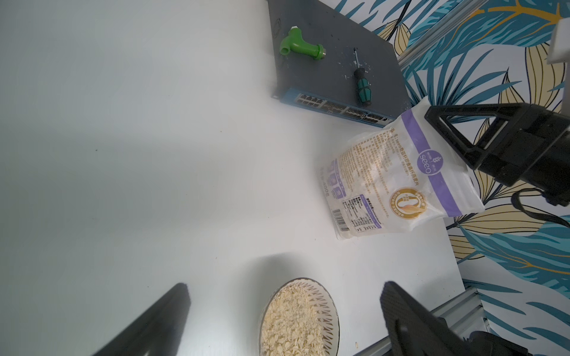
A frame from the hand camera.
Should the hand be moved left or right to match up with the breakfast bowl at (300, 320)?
Right.
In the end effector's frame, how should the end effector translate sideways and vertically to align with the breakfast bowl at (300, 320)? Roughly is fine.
Right by 1 in / down by 7 in.
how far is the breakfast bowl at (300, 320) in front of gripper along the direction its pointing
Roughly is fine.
About 3 in.
